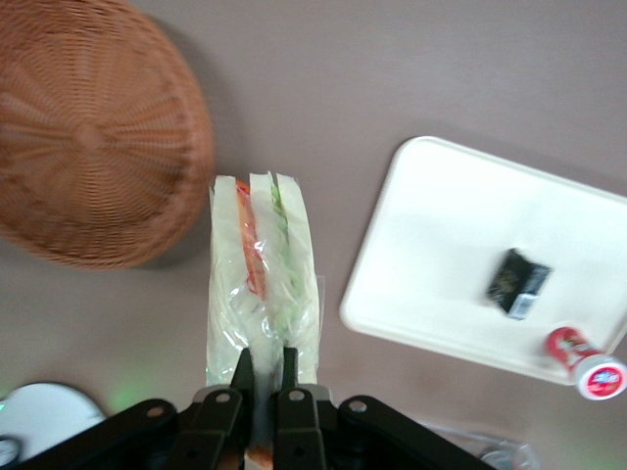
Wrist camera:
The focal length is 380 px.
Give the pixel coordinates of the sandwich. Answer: (x=263, y=284)
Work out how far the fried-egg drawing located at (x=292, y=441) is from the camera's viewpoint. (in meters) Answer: No fried-egg drawing visible
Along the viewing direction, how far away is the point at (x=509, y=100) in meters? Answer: 0.424
